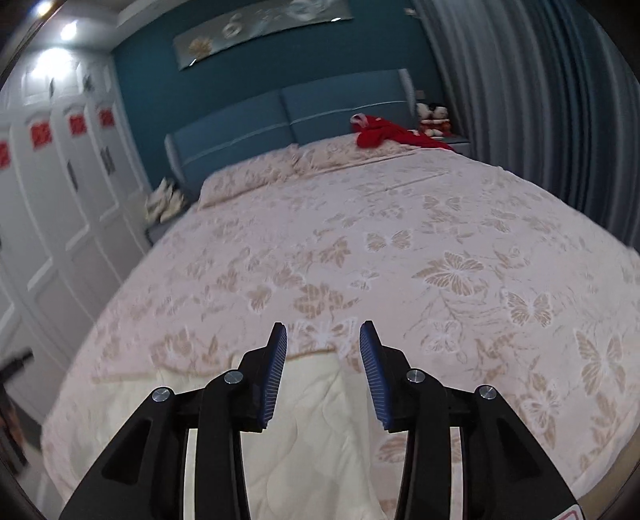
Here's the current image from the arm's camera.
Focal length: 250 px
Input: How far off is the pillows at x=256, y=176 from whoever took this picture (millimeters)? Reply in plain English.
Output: The pillows at x=256, y=176 sits 1375 mm from the camera.
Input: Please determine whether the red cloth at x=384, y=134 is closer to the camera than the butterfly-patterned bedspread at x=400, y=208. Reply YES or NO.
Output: NO.
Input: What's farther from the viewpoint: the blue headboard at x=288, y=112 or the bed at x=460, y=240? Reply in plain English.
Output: From the camera's viewpoint, the farther of the blue headboard at x=288, y=112 and the bed at x=460, y=240 is the blue headboard.
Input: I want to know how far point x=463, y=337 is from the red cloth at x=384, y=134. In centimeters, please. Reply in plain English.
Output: Measured point to point, point x=463, y=337 and the red cloth at x=384, y=134 are 136.2 cm apart.
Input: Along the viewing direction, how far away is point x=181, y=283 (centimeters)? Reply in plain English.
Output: Point x=181, y=283 has a depth from the camera of 68.6 cm.
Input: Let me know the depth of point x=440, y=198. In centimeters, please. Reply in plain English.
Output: The range from the camera to point x=440, y=198 is 72.0 cm.
